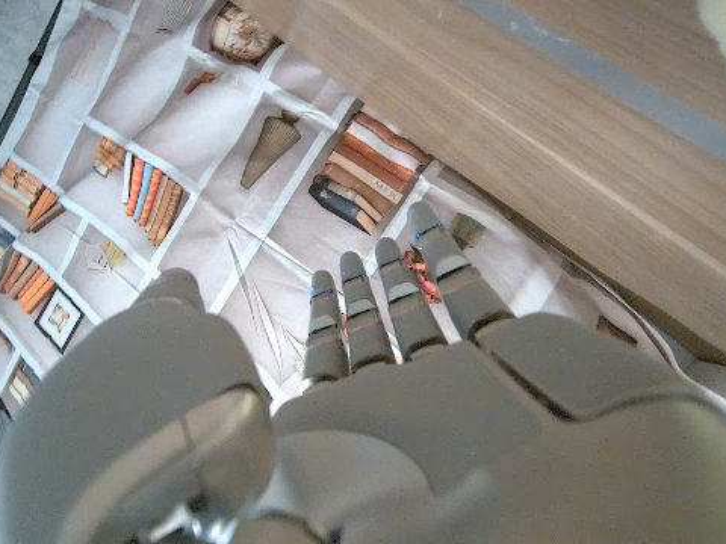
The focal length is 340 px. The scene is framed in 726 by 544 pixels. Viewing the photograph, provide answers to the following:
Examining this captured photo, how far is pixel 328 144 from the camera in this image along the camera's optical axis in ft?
1.701

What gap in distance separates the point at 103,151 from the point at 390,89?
0.562 meters

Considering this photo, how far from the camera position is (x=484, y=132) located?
35.4 cm

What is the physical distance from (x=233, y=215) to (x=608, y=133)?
1.554 feet

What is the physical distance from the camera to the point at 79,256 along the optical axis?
0.604m

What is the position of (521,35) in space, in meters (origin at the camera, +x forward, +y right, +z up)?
(0.232, 0.099, 0.139)

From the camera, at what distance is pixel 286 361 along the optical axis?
1.590 ft

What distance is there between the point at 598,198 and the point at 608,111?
3.92 inches

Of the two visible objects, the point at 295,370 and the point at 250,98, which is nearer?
the point at 295,370

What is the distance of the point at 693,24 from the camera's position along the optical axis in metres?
0.168

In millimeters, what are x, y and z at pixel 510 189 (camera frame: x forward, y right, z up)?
(414, 166, 87)

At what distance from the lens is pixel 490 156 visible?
1.257ft

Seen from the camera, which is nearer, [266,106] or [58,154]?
[266,106]

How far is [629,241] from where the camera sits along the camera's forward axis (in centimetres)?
33.4

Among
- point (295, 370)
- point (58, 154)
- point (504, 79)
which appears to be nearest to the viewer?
point (504, 79)

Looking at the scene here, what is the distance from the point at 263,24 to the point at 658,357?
2.222ft

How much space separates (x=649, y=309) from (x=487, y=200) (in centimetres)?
20.2

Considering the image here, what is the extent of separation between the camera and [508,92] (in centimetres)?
28.4

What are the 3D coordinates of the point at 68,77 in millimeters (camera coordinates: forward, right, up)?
(616, -589, 358)

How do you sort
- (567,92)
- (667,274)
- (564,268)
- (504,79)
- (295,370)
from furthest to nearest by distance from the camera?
(295,370) > (564,268) > (667,274) > (504,79) > (567,92)

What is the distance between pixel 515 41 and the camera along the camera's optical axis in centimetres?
23.9

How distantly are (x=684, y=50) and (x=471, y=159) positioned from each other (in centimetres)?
24.6

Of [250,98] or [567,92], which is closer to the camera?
[567,92]
